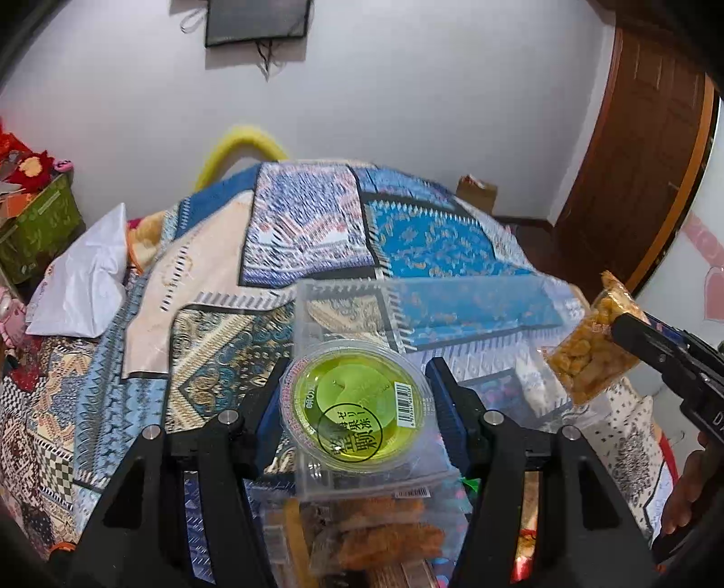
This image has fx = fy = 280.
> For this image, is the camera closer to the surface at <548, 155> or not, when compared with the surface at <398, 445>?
no
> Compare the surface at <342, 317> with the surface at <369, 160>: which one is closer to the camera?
the surface at <342, 317>
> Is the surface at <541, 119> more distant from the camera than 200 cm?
no
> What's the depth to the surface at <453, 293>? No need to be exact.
27 cm
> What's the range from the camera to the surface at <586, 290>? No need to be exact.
144 cm
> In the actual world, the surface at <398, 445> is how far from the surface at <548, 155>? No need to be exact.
204 cm
